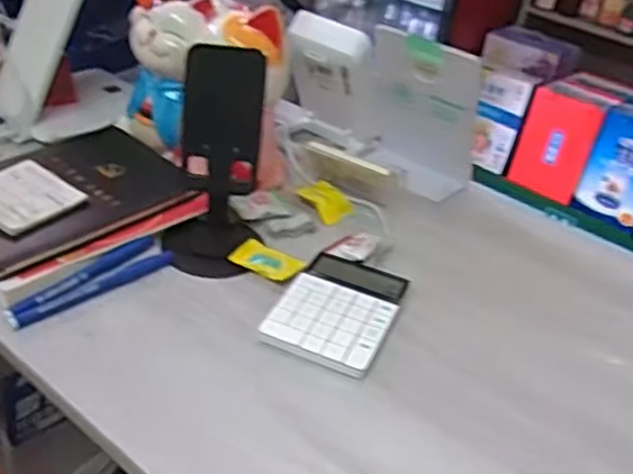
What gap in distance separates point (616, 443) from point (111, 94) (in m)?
0.618

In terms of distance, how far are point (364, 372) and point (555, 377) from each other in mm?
151

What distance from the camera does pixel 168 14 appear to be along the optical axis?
66.1cm

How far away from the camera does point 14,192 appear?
569 millimetres

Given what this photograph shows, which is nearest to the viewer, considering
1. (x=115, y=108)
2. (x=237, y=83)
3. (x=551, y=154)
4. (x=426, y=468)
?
(x=426, y=468)

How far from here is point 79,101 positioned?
29.87 inches

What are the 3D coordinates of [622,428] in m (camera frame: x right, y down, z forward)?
(0.215, 0.137, 0.499)

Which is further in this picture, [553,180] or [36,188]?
[553,180]

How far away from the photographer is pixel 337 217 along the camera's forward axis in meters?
0.668

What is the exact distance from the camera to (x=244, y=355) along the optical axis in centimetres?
49.3

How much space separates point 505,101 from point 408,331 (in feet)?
6.343

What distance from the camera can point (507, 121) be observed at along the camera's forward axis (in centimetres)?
231.9

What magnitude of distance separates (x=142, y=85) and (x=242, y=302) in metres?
0.277

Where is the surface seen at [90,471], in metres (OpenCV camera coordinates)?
(-0.247, 0.256, 0.722)

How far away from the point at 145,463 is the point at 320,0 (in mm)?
2297

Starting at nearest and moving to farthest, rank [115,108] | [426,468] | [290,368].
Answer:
1. [426,468]
2. [290,368]
3. [115,108]

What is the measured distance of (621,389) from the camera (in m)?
0.536

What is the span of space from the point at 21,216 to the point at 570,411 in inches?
17.59

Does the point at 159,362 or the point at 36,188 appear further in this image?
the point at 36,188

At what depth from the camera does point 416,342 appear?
0.534m

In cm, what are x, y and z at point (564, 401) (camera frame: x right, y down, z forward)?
(18.0, 12.1, 51.3)

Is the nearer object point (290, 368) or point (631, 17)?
point (290, 368)

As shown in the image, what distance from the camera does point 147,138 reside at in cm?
70.9
